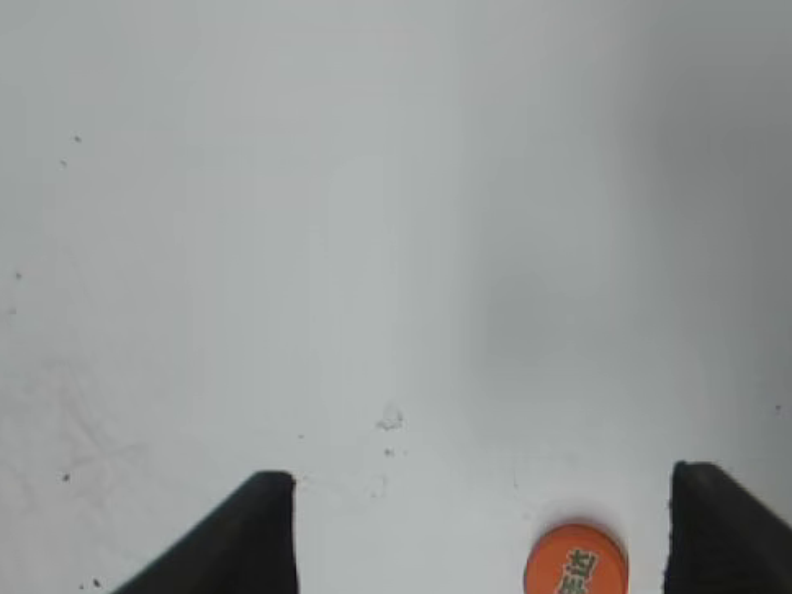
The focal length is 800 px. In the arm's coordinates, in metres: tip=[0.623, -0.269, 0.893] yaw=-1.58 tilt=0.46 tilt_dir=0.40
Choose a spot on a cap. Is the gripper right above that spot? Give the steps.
Cap: at (576, 578)
Going straight down, the gripper lands at: (552, 449)
Gap right in the image ≈ 0.007 m
Gap up in the image ≈ -0.034 m
Image right, in the arm's axes = (cos(yaw), sin(yaw)) = (cos(-1.58), sin(-1.58)) = (-0.009, -1.000)
Image up, in the arm's axes = (-sin(yaw), cos(yaw)) = (1.000, -0.009)
Move = gap right × image right + gap up × image up = 0.007 × (-0.009, -1.000) + (-0.034) × (1.000, -0.009) = (-0.034, -0.007) m
Goal = tip + move = (0.623, -0.269) + (-0.034, -0.007) = (0.589, -0.276) m
Length of the move = √((-0.034)² + (-0.007)²) = 0.035 m
Lined up (within 0.02 m)? 0.035 ≥ 0.02, so no
